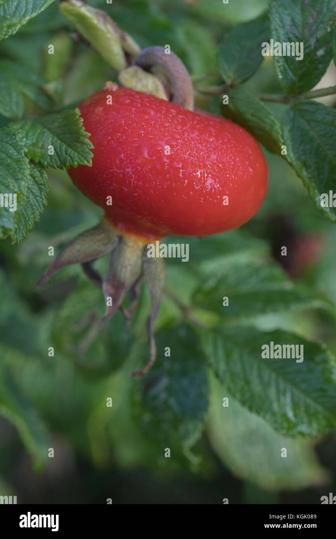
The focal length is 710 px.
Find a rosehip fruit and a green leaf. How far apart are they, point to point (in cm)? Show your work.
Rosehip fruit: at (158, 185), depth ≈ 8.5 cm
Green leaf: at (174, 392), depth ≈ 11.5 cm
Gap in the image plane ≈ 3.0 cm
Depth gap = 11.5 - 8.5 = 3.0 cm
Straight-line distance = √(gap in the image plane² + depth gap²) = √(3.0² + 3.0²) = 4.2 cm
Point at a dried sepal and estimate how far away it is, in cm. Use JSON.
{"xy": [156, 297], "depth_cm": 9.5}
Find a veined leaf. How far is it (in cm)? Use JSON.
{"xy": [254, 290], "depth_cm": 12.2}
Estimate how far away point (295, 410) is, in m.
0.103
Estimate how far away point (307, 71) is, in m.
0.095
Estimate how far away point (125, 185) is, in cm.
8.5
